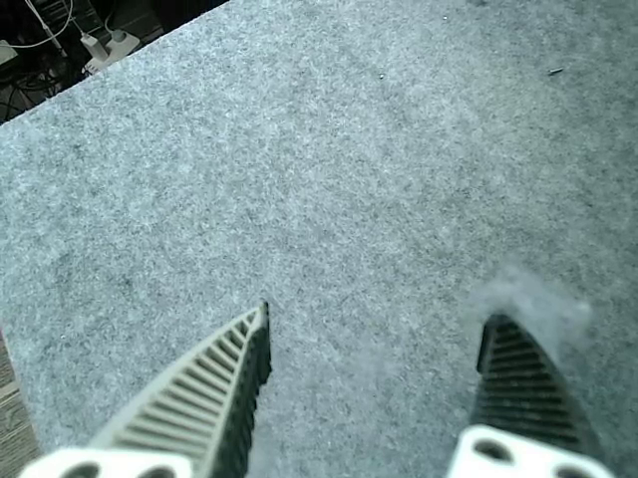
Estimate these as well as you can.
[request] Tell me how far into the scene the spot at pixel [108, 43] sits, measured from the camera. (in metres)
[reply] The spot at pixel [108, 43] sits about 1.199 metres away.
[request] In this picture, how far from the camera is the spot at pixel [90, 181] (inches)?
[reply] Close to 9.9 inches.
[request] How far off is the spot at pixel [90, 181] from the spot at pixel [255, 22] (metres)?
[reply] It's about 0.131 metres.
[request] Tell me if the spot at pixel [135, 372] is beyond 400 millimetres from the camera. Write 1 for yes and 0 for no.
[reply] 0
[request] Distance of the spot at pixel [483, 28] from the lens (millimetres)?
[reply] I'd say 249 millimetres.
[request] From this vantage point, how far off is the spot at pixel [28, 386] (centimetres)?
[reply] The spot at pixel [28, 386] sits about 22.6 centimetres away.
